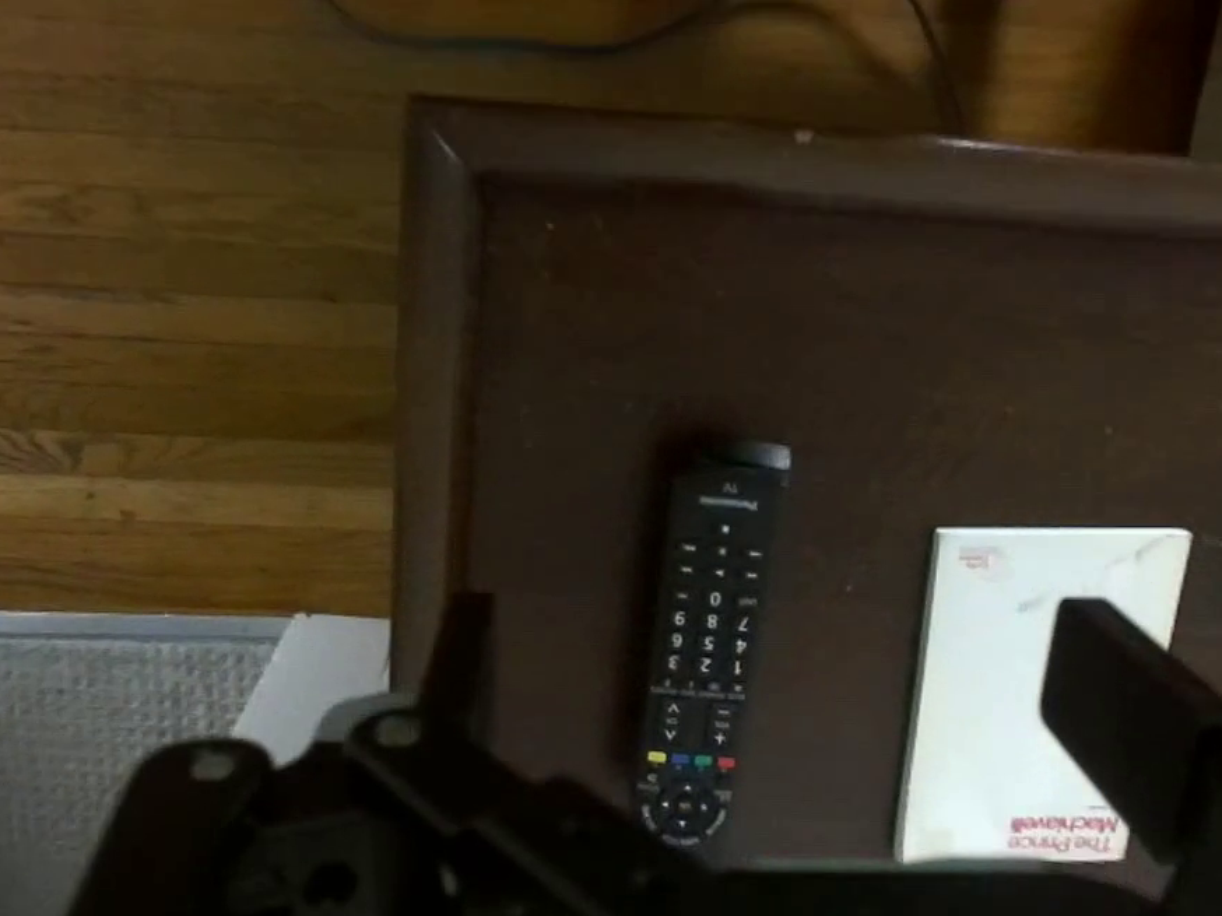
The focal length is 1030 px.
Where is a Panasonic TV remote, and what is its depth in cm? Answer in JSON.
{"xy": [709, 614], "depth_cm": 45.8}
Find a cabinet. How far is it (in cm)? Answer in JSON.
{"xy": [931, 350], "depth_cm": 46.5}
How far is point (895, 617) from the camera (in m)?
0.507
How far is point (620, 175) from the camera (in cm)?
42.8
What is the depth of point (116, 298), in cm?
110.5
